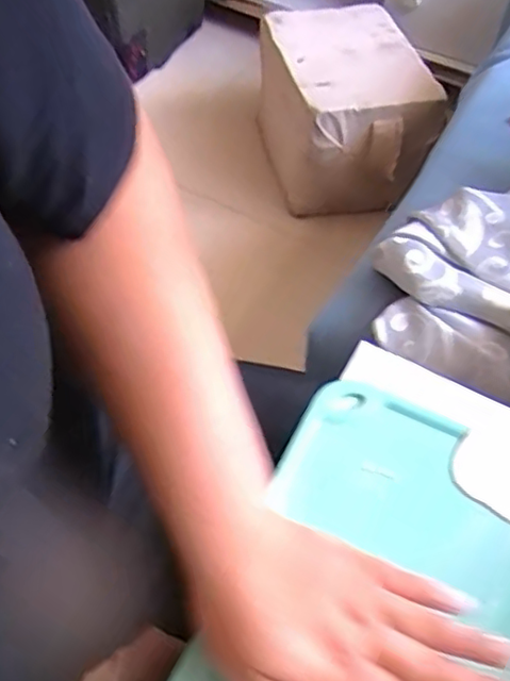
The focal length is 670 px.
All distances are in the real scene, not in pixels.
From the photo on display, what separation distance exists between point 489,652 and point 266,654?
0.344 feet

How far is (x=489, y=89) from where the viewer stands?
89.9cm

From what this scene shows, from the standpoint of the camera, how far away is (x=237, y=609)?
0.974 feet

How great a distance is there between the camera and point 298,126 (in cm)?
123.7

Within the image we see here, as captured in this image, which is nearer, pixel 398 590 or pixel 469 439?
pixel 398 590

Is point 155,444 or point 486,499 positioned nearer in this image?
point 155,444

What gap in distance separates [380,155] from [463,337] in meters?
0.693

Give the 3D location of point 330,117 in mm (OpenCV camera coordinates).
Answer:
(130, -383, 1153)

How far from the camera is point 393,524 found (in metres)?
0.380

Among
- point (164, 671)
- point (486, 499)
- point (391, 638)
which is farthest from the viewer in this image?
point (164, 671)

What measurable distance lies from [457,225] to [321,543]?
44.2 centimetres

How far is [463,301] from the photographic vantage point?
0.627 m

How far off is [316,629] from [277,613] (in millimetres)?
20

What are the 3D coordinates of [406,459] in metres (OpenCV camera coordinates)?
(0.091, 0.072, 0.403)

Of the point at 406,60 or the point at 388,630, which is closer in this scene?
the point at 388,630

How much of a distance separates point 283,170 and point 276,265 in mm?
221

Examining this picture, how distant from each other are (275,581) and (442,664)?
86mm

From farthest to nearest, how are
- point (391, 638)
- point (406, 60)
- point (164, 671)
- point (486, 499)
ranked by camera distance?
1. point (406, 60)
2. point (164, 671)
3. point (486, 499)
4. point (391, 638)

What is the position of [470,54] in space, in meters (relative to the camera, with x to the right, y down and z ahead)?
(0.456, -0.606, 1.424)

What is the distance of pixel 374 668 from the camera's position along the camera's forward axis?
301 millimetres

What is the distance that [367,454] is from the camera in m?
0.404

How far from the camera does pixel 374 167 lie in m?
1.252

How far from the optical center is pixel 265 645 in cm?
29.3
